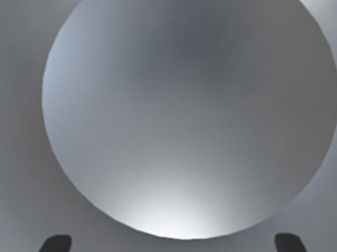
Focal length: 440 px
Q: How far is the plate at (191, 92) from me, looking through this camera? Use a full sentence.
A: The estimated depth of the plate at (191, 92) from the camera is 16.9 cm.
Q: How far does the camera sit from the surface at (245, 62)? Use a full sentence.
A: In this image, the depth of the surface at (245, 62) is roughly 16.4 cm.
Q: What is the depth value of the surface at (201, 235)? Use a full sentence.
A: The estimated depth of the surface at (201, 235) from the camera is 19.1 cm.
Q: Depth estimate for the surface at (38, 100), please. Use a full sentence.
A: The camera sees the surface at (38, 100) at a depth of 17.2 cm.
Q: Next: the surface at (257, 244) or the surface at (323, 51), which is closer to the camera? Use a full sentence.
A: Of the surface at (257, 244) and the surface at (323, 51), the lower depth value goes to the surface at (323, 51).
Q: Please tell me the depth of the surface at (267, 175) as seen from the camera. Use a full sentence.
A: From where the picture was taken, the surface at (267, 175) is about 18.0 cm away.
